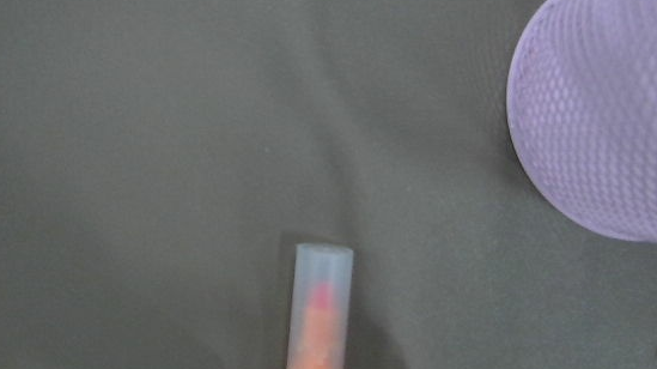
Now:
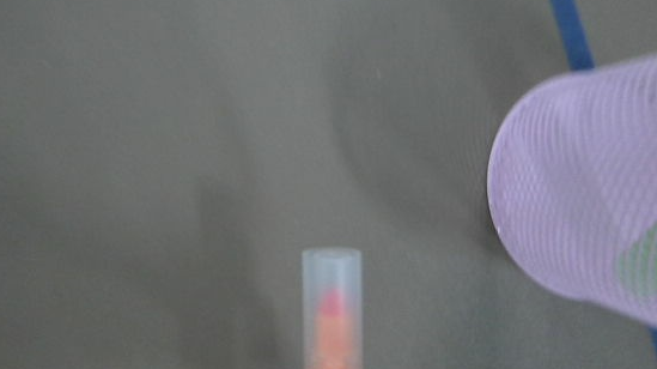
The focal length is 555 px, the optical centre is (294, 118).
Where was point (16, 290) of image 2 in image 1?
out of view
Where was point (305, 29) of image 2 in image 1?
out of view
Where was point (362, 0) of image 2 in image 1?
out of view
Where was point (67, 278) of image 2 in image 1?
out of view
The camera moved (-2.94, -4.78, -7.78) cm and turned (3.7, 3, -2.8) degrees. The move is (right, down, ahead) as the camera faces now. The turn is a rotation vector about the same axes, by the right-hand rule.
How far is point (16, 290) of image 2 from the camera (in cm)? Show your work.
In image 1: out of view, so can't triangulate
Estimated depth ~ 22.1 cm
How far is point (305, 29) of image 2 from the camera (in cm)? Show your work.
In image 1: out of view, so can't triangulate
Estimated depth ~ 24.5 cm
